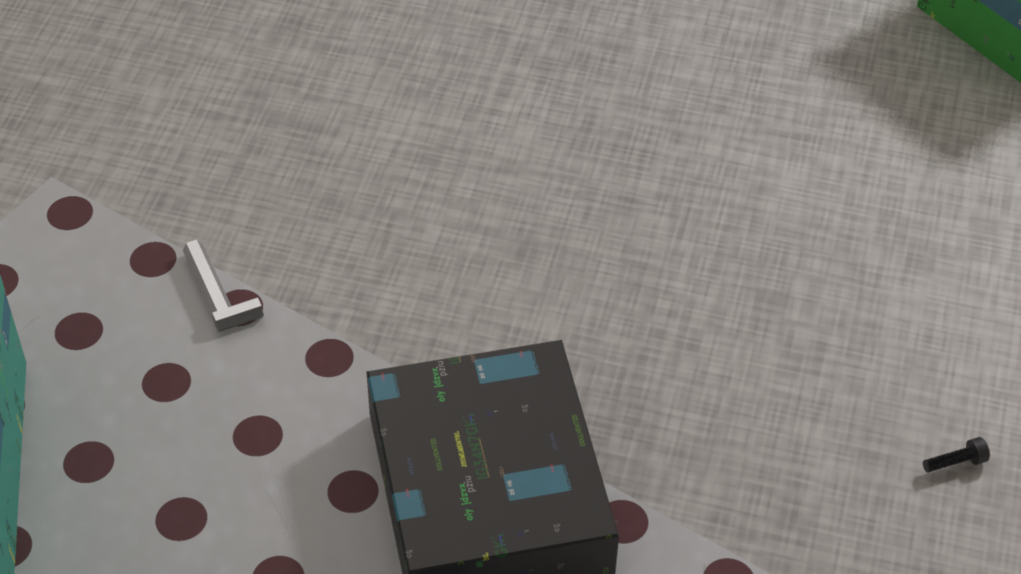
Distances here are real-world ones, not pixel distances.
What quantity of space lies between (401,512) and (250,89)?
0.803 ft

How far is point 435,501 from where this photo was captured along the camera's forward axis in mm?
665

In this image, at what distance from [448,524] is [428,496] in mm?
13

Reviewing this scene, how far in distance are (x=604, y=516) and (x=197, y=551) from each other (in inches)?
5.68

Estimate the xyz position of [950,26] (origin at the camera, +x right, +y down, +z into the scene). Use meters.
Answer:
(0.193, -0.114, 0.856)

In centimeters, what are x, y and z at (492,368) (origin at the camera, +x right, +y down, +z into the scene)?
(-0.6, 2.9, 70.1)

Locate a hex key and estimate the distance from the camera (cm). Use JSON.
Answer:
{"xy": [217, 292], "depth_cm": 74.9}

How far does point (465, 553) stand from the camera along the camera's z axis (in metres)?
0.652

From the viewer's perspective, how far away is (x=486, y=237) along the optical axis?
779mm

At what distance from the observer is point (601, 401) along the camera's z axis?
728 millimetres

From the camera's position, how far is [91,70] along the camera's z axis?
2.747 feet

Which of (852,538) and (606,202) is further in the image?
(606,202)

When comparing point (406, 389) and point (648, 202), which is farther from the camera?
point (648, 202)

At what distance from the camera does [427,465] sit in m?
0.674

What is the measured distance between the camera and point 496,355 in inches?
27.75

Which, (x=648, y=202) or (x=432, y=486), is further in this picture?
(x=648, y=202)

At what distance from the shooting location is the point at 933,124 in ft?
2.696

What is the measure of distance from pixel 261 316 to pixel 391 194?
83 mm
